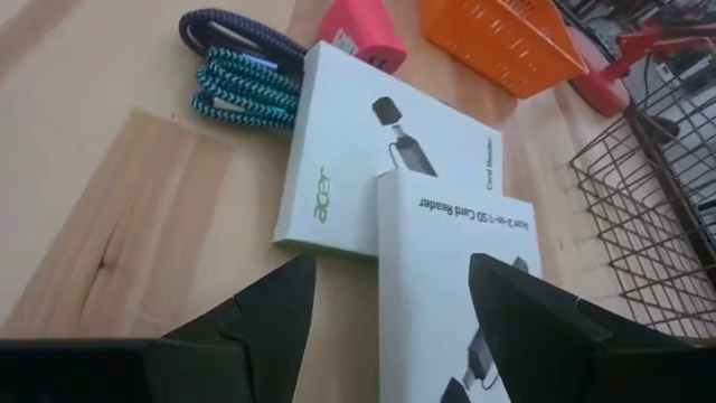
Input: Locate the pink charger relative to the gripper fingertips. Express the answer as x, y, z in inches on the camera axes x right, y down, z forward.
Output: (-0.5, -4.4, 3.2)
